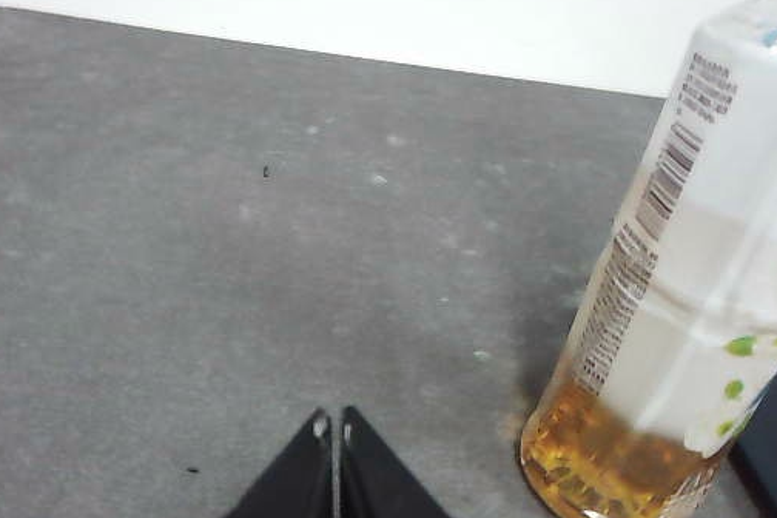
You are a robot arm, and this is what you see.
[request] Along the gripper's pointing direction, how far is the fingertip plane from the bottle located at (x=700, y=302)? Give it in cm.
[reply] I'd say 7.5 centimeters.
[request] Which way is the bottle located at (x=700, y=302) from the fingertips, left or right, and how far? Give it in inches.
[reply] 4.0 inches to the right, roughly.
